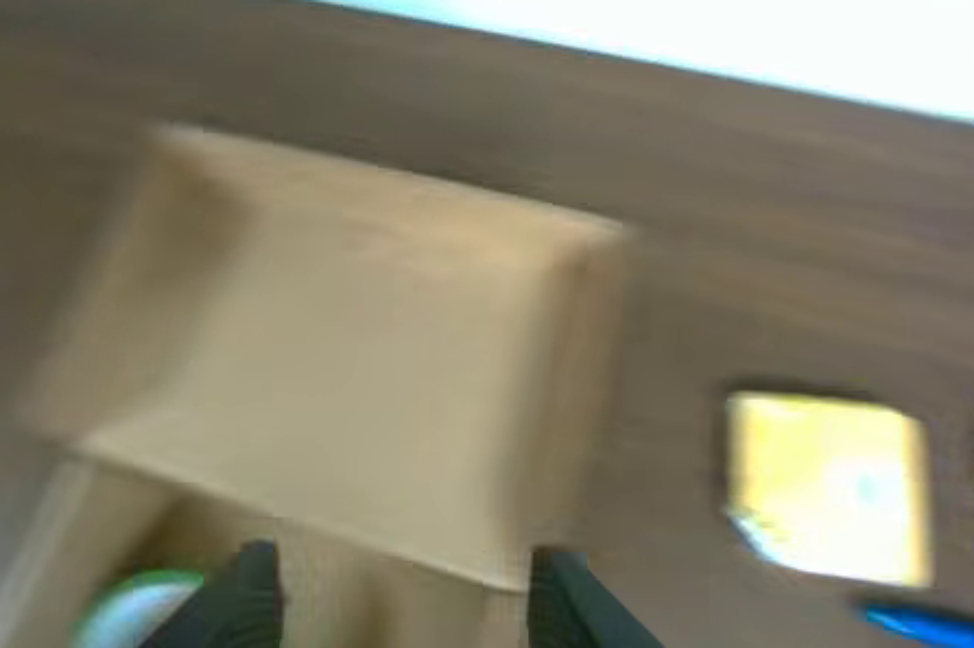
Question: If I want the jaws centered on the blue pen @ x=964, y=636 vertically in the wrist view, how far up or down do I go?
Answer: 19.2 centimeters down

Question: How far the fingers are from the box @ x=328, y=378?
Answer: 20.7 centimeters

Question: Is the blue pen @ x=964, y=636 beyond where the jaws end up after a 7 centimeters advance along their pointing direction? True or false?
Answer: true

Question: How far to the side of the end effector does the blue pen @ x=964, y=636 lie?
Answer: 25.0 centimeters to the right

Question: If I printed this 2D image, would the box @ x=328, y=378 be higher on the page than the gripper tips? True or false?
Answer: true

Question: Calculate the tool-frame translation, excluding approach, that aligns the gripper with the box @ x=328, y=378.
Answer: 3.4 centimeters to the left / 7.7 centimeters down

